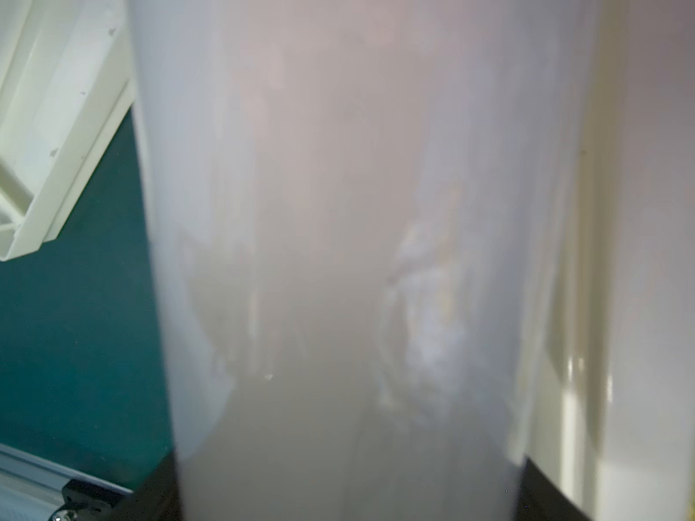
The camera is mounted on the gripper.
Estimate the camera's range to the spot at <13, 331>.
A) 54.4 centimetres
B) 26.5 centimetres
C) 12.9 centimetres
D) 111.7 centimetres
B
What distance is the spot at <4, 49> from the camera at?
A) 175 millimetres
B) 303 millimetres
A
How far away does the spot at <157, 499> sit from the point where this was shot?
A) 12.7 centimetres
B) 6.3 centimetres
B
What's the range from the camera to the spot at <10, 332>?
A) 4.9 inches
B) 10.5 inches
B
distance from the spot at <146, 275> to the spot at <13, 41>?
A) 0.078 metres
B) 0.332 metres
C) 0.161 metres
C
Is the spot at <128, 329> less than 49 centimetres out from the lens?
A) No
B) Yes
B
